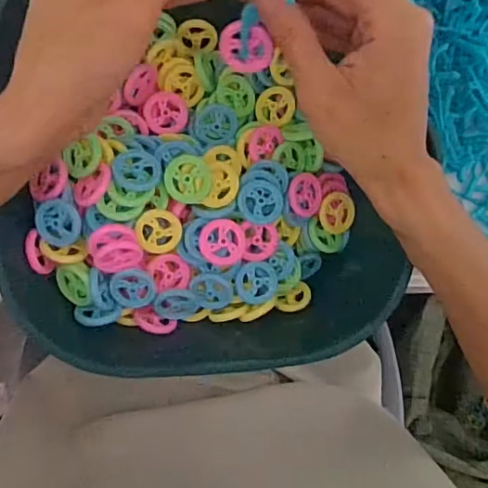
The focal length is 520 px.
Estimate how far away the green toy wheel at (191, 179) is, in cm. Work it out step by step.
Edges: (187, 154), (188, 204)
Physical span ≈ 3.1 cm
Span in the image = √((188 - 187)² + (204 - 154)²) = 50 px
Depth = focal length × physical span / span in the image = 520 × 3.1 / 50 = 32.2 cm
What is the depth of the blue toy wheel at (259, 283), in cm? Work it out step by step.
Edges: (234, 284), (278, 284)
Physical span ≈ 3.0 cm
Span in the image = 278 - 234 = 44 px
Depth = focal length × physical span / span in the image = 520 × 3.0 / 44 = 35.5 cm
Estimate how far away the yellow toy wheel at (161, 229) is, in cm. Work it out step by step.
Edges: (134, 229), (182, 229)
Physical span ≈ 3.1 cm
Span in the image = 182 - 134 = 48 px
Depth = focal length × physical span / span in the image = 520 × 3.1 / 48 = 33.6 cm
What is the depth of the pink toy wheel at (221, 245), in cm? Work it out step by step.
Edges: (221, 219), (221, 267)
Physical span ≈ 3.1 cm
Span in the image = 267 - 219 = 48 px
Depth = focal length × physical span / span in the image = 520 × 3.1 / 48 = 33.6 cm
